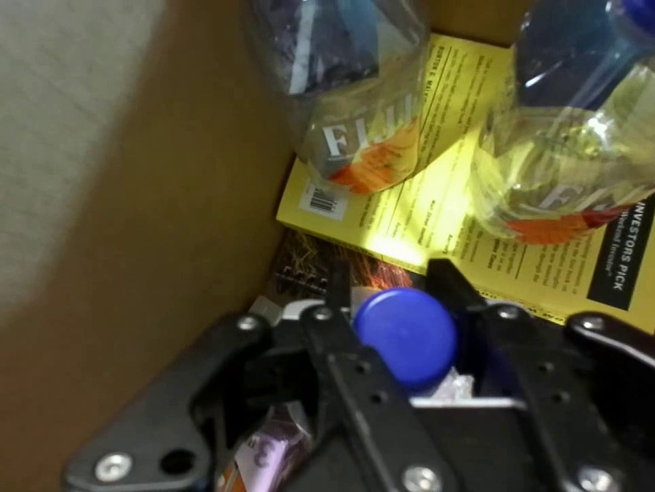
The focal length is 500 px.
the depth at the wall at [213, 119] (inches)? Leave out the unit.

8.1

So which is further, the yellow book at [432, 212] or the spot at [103, 419]?

yellow book at [432, 212]

Looking at this photo, would you say the spot at [138, 148] is nearer to the camera than the spot at [409, 162]?

yes

What depth does the camera see the spot at [143, 352] at (inches)? Leave out the unit.

8.6

Give me the direct distance from the yellow book at [432, 212] to the wall at [213, 119]. (in inches) Leave out the unit.

5.2

What's the z-distance of the spot at [358, 224] from the camera (inches)? Leave out the unit.

11.2

